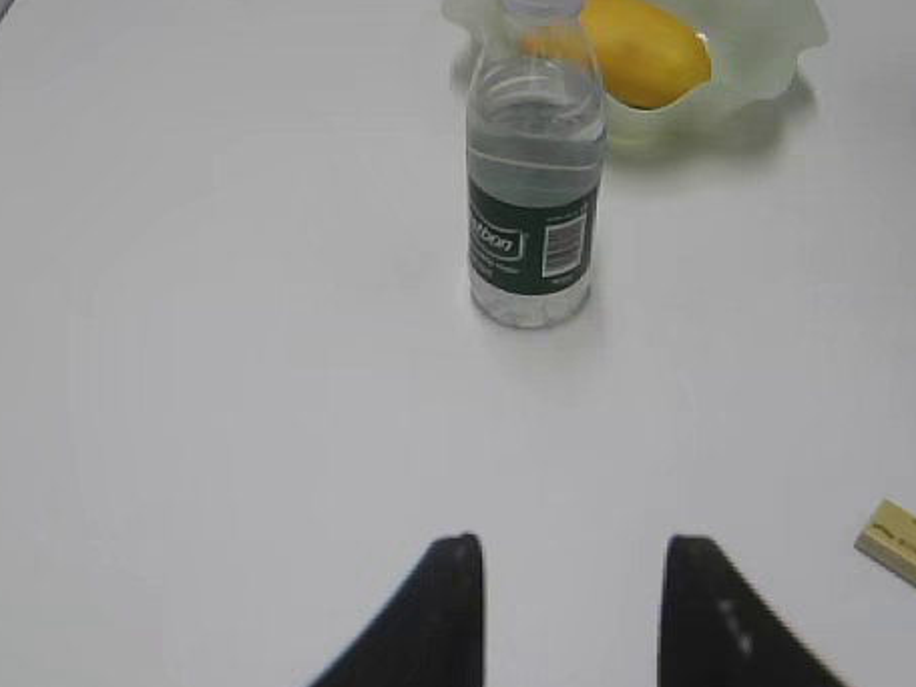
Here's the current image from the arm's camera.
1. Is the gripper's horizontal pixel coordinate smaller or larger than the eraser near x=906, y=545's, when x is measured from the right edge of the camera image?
Larger
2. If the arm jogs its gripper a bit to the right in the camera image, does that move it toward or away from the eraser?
Toward
